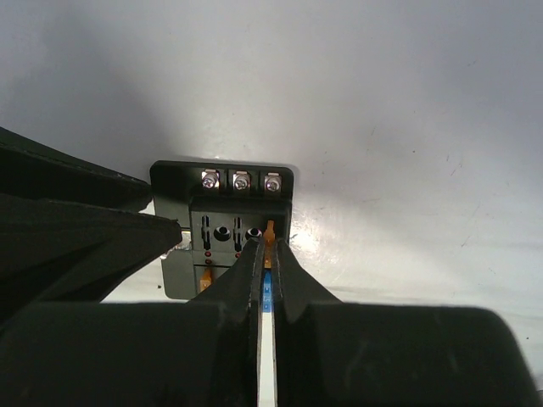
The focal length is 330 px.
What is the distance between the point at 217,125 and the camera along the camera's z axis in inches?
5.92

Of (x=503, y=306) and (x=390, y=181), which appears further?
(x=503, y=306)

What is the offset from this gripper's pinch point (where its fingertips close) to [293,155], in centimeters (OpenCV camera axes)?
(1.5, -4.1, 0.7)

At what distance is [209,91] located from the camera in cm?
14.4

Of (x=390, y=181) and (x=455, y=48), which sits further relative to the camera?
(x=390, y=181)

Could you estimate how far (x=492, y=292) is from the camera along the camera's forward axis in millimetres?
192

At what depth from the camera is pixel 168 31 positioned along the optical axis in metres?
0.133

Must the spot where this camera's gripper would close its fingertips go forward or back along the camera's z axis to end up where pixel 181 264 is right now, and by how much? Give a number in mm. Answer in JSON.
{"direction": "forward", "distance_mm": 31}

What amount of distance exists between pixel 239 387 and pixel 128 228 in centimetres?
8.3

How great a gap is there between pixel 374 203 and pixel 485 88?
0.068m

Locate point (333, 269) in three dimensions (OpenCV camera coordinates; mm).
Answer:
(33, 36, 187)

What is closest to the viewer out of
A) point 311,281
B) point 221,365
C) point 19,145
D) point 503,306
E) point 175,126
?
point 221,365

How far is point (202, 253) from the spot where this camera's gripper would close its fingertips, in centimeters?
3.1

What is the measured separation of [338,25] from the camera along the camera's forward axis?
0.131m

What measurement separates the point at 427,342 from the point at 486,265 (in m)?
0.185

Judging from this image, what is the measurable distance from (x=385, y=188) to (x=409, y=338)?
0.139 m

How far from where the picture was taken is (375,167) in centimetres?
15.8

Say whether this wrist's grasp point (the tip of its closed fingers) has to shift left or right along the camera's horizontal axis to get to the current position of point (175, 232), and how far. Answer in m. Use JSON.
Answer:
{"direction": "left", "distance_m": 0.037}

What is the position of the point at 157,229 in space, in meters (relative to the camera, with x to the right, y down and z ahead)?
(-0.047, 0.010, 0.135)

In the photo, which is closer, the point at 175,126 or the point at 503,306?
the point at 175,126

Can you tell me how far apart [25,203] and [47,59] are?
79 millimetres

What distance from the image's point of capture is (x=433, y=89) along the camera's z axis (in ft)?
0.461

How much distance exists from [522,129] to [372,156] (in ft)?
0.217

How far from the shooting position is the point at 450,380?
0.029m

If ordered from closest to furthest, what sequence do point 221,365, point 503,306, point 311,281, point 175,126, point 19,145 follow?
point 221,365
point 311,281
point 19,145
point 175,126
point 503,306

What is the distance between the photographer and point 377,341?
3.1 centimetres

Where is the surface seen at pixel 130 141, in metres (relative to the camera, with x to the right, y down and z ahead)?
(-0.067, -0.030, 0.155)
